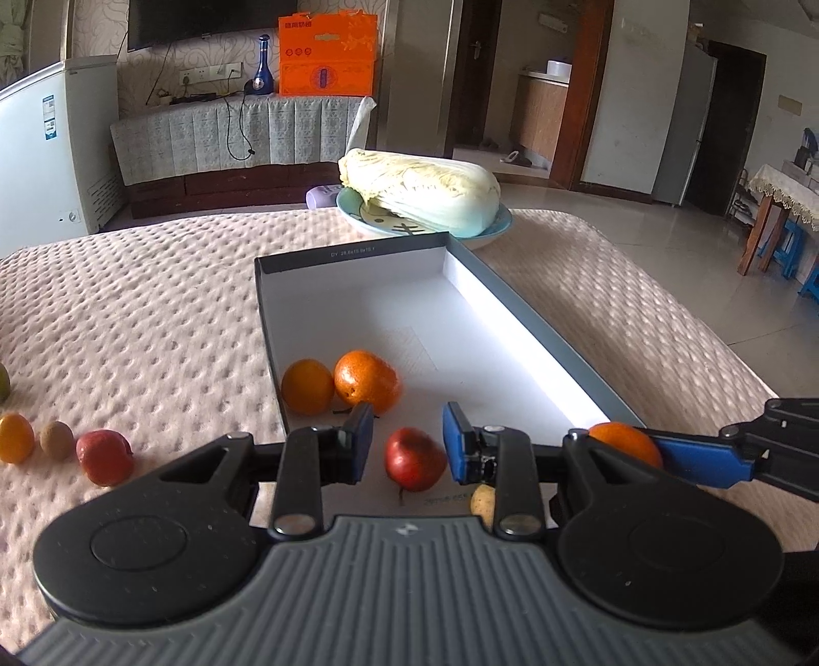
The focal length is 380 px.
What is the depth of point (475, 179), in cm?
37.9
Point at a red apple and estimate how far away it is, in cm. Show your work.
Location: (413, 456)
Endpoints: (394, 481), (430, 437)
Apparent span = √((430 - 394)² + (481 - 437)²) = 57 px
True span ≈ 2.6 cm
Distance = focal length × true span / apparent span = 380 × 2.6 / 57 = 17.3 cm
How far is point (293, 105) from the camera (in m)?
1.370
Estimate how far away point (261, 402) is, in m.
0.225
